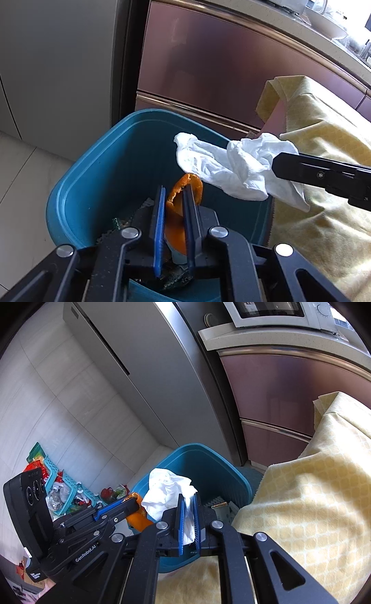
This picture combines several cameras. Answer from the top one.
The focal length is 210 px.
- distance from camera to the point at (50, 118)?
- Around 666 millimetres.
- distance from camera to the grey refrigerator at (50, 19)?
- Around 385 millimetres.
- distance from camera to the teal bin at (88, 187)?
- Around 210 millimetres.
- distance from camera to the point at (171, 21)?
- Around 467 millimetres.
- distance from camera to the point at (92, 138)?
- Around 708 millimetres.
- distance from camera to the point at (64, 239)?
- Around 134 millimetres.
